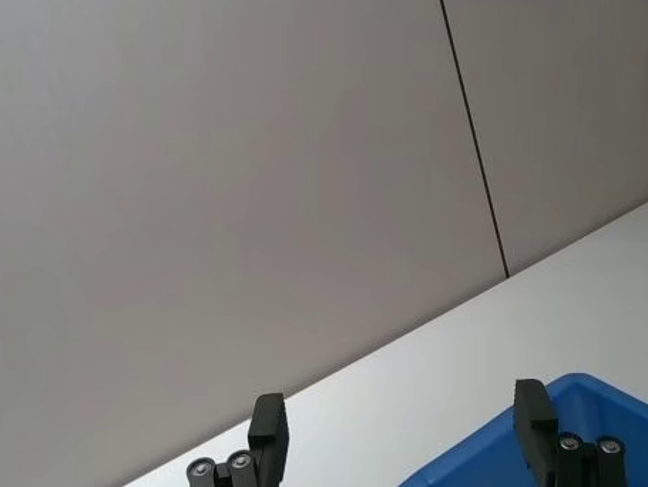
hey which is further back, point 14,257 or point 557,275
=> point 557,275
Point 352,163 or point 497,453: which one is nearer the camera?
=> point 497,453
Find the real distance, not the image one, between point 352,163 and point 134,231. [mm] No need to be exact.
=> approximately 206 mm
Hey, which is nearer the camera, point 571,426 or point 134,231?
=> point 571,426
